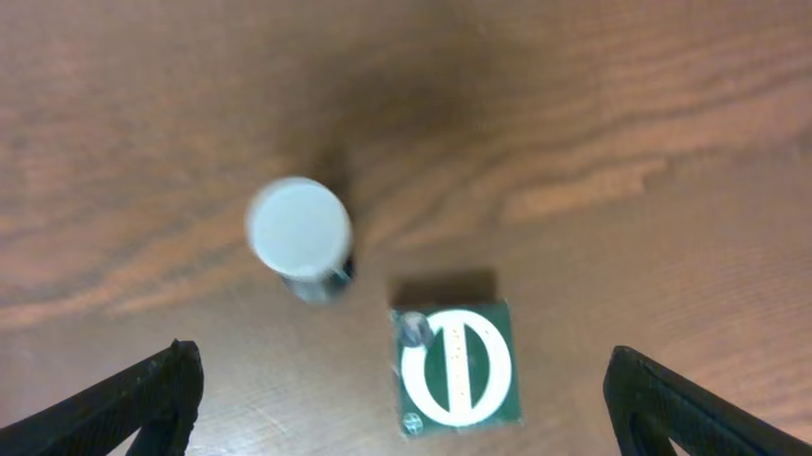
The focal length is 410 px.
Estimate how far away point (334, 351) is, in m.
0.229
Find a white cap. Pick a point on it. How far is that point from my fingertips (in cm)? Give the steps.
Where the fingertips would meet: pixel (401, 377), depth ~ 9.5 cm
White cap: pixel (297, 219), depth ~ 12.5 cm
Ahead = object depth - fingertip depth = 12.5 - 9.5 = 3.0 cm
Right of the fingertips ~ -3.2 cm
Down from the fingertips ~ -3.7 cm
Distance = sqrt(ahead**2 + right**2 + down**2) = sqrt(3.0**2 + (-3.2)**2 + (-3.7)**2) = 5.7 cm
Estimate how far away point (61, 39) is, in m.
0.226
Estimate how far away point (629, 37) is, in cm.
27.9
